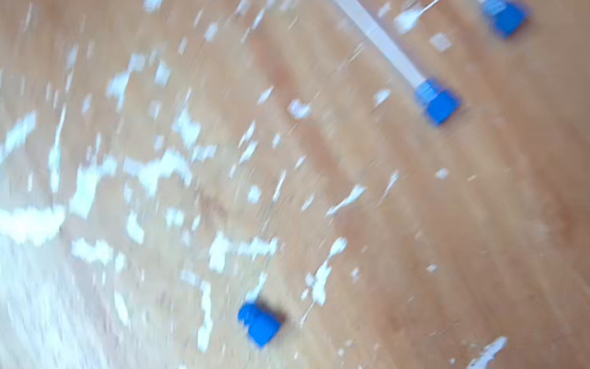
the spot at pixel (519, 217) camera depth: 0.260 meters
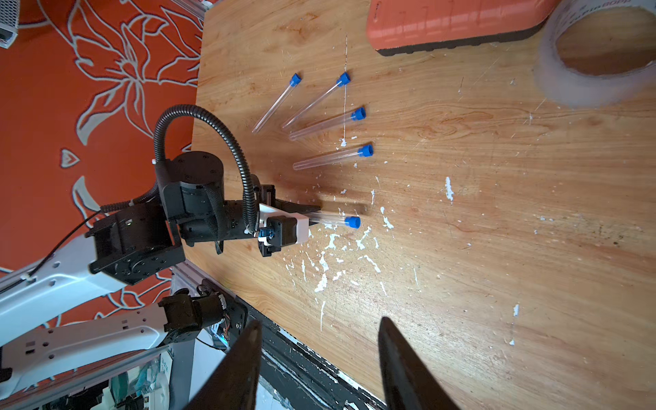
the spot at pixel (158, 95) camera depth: 0.681 meters
